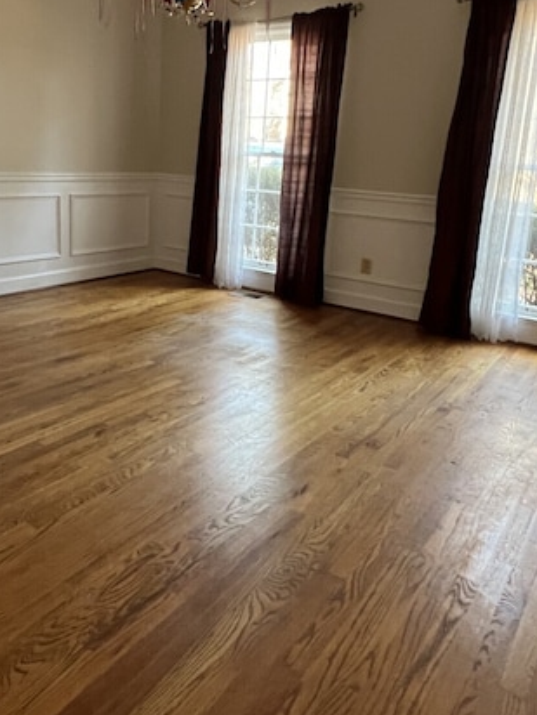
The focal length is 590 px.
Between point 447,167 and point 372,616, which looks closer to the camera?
point 372,616

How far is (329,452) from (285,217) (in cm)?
260

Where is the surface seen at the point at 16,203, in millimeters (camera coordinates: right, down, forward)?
(-1921, -1185, 4269)

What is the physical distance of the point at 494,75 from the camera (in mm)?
3603

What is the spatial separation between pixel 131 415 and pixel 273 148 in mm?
2983

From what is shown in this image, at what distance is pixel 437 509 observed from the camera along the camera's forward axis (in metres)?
2.08

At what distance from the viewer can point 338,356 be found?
3504 millimetres

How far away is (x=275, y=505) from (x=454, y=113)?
2.96 metres

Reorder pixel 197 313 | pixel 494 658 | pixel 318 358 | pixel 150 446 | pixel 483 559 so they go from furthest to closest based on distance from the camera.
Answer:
pixel 197 313 → pixel 318 358 → pixel 150 446 → pixel 483 559 → pixel 494 658

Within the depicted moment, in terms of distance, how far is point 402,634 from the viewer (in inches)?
61.3

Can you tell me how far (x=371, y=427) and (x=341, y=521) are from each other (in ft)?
2.39

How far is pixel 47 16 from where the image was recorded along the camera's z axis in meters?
4.04

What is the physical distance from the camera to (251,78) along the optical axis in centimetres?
454

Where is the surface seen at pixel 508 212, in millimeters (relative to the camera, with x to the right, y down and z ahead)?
(1487, -940, 3767)

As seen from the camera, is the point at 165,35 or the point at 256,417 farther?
the point at 165,35

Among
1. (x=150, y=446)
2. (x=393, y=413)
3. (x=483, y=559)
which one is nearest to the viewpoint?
(x=483, y=559)

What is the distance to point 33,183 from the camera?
4.34 m

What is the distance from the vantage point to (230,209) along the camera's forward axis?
15.9ft

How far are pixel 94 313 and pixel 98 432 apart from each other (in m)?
1.88

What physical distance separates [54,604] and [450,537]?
3.84 feet

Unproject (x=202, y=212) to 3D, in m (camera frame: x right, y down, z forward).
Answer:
(-0.59, -1.29, 5.02)

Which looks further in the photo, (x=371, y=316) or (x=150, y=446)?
(x=371, y=316)

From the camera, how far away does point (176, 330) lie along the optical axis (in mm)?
3800
